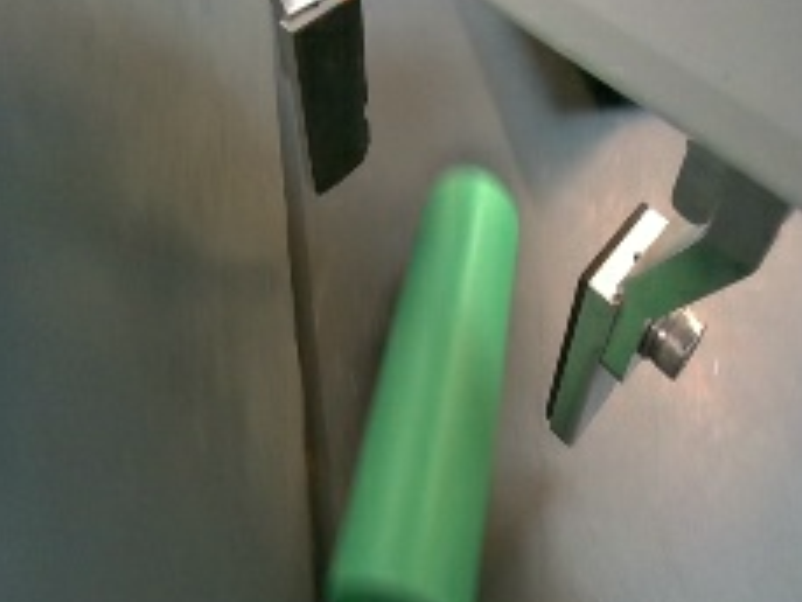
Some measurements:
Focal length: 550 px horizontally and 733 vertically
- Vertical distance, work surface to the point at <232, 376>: 2.5 centimeters.
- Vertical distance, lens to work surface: 13.9 centimeters.
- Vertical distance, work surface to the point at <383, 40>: 0.0 centimeters.
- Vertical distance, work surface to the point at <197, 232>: 3.3 centimeters.
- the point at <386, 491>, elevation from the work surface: 3.1 centimeters.
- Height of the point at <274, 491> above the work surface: 1.7 centimeters.
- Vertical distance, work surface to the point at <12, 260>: 6.0 centimeters.
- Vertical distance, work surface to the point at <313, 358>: 0.0 centimeters.
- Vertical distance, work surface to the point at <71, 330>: 5.1 centimeters.
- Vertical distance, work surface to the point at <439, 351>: 3.1 centimeters.
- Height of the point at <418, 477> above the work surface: 3.1 centimeters.
